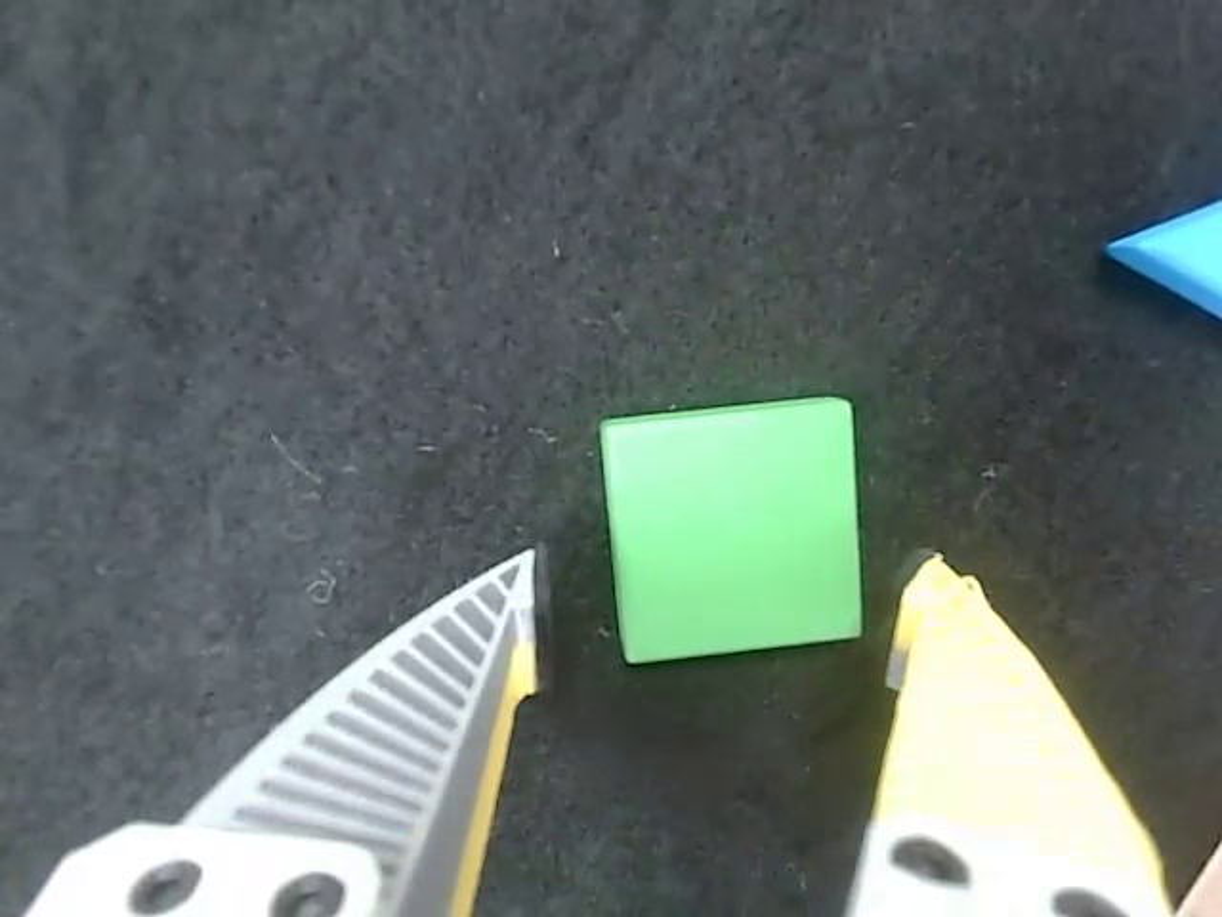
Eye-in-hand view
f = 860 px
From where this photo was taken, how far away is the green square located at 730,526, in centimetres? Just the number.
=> 13.0
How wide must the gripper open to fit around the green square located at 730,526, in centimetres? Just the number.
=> 3.8
